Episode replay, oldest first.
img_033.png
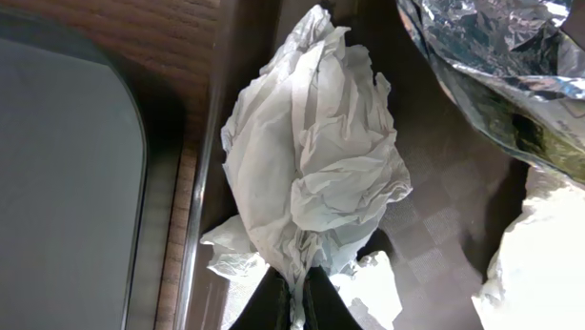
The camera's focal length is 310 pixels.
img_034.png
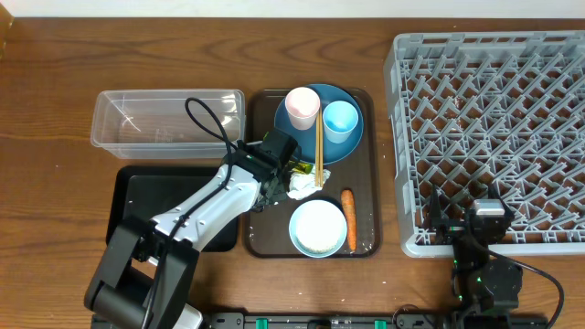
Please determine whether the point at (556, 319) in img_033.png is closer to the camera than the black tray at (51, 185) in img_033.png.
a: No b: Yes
b
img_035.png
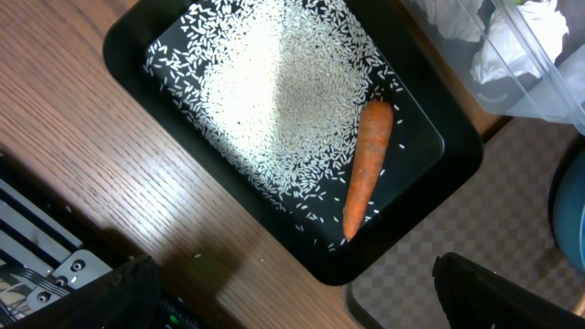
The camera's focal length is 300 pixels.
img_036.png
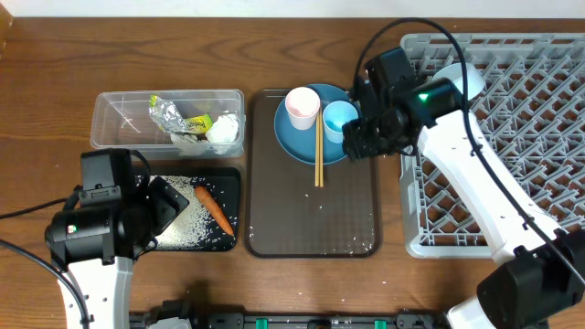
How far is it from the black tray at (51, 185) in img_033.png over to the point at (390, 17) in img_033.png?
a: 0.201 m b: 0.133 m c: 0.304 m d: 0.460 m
b
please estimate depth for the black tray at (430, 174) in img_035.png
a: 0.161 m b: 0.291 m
b
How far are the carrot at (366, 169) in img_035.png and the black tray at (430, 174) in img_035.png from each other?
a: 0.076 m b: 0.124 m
a
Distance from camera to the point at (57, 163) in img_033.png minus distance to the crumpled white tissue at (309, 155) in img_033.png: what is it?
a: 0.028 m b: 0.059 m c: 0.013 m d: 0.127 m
a
